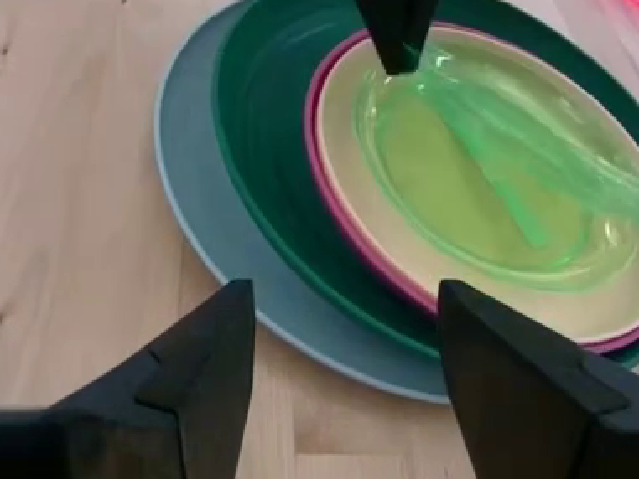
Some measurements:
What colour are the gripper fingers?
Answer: Black
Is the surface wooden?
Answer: Yes, it looks like light wood.
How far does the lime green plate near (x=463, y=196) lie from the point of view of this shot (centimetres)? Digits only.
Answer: 26.4
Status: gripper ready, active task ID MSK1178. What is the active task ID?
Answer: The active task ID is MSK1178.
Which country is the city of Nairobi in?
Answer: Kenya
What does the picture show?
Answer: Black gripper fingers are over a stack of colourful plates or bowls on a light wooden surface, with a translucent green item on top.
